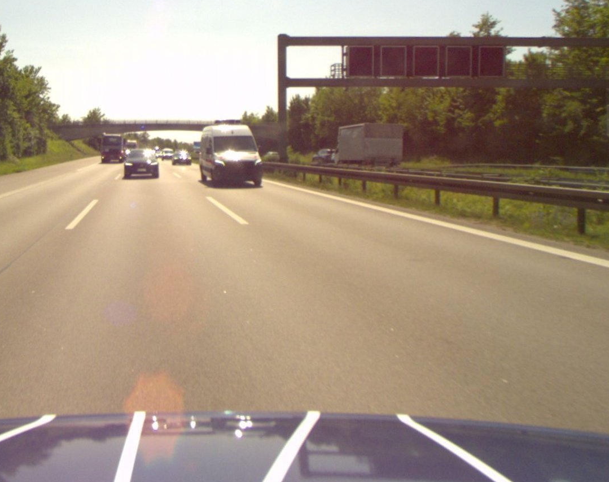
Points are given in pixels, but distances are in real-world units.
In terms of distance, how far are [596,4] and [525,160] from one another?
39.9ft

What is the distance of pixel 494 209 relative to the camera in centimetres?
1330

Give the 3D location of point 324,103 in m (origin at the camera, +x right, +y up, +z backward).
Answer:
(2.45, 21.07, -81.56)

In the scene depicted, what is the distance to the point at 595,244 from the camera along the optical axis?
10395 millimetres

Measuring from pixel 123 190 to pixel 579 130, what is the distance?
34.0m

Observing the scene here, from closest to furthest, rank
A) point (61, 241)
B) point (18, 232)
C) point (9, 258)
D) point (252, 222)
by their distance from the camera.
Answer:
point (9, 258) < point (61, 241) < point (18, 232) < point (252, 222)

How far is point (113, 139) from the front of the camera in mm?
55298

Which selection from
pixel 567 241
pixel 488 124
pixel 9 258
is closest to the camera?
pixel 9 258

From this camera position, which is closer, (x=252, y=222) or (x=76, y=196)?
(x=252, y=222)

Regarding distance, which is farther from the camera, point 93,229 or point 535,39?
point 535,39

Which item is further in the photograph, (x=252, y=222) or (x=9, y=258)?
(x=252, y=222)

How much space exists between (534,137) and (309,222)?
38.5m

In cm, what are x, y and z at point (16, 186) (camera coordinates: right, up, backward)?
(-1330, 223, -2130)

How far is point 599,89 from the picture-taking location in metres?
36.1

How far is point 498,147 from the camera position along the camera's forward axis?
50587 millimetres

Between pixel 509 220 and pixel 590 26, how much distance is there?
33894mm

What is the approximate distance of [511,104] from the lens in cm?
4772

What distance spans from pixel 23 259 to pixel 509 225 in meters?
9.72

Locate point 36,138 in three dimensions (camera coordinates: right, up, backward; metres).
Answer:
(-33.38, 12.23, -57.46)

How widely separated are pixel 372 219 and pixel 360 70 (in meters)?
21.0

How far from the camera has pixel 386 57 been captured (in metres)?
32.1

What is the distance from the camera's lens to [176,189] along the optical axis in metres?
20.4

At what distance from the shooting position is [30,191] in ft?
62.1
